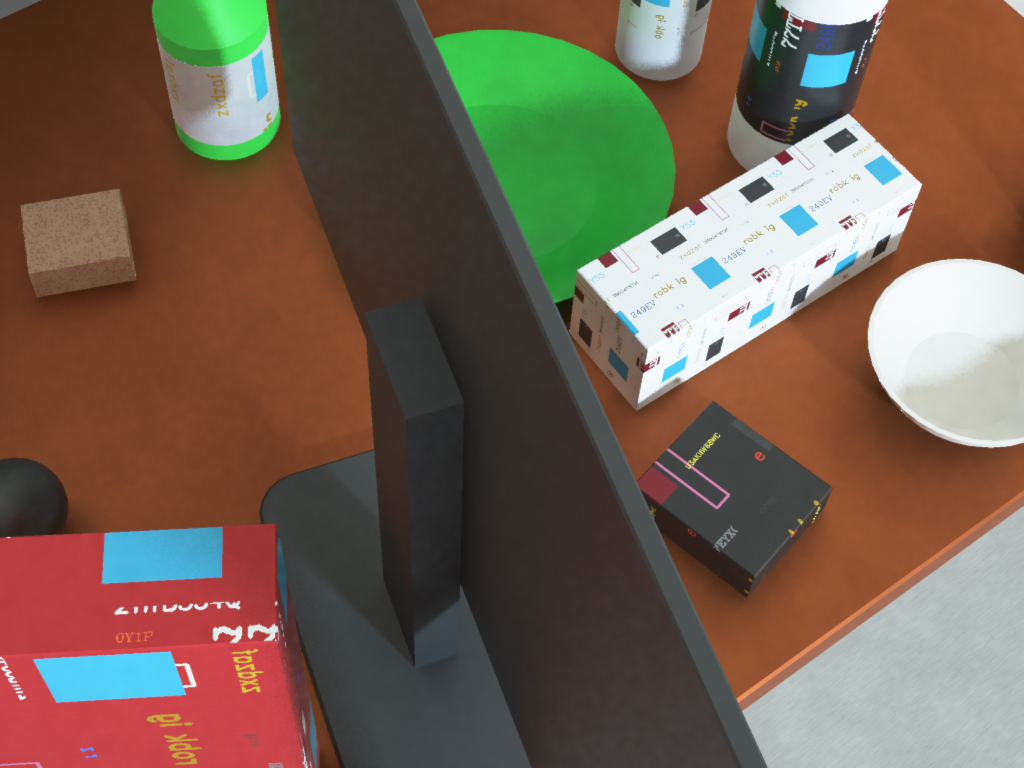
> depth from camera for the box at (731, 498)
Report lengths in m. A rough figure will do. Digits only.
0.95
> Between the box at (731, 498) and the point at (819, 274), what's the distance (m)? A rough figure will do. Digits only.
0.17
> How far are the ball at (30, 499) and the point at (937, 277) from each other (m)? A rough figure will do. Digits only.
0.55
> Next, the distance between the point at (214, 250) and the point at (555, 502). Report lengths in m. A rough figure will do. Digits only.
0.53
> Is the camera more than 0.6 m away from the ball at (30, 499)?
Yes.
> camera to the point at (627, 229) distance pls
Report lengths in m. A rough figure will do. Digits only.
1.06
> Checking: how far is the point at (937, 277) from my camera right now (m)? A rough figure will do. Digits only.
1.04
> Compare the point at (555, 502) with the point at (214, 250): which one is closer to the camera?
point at (555, 502)
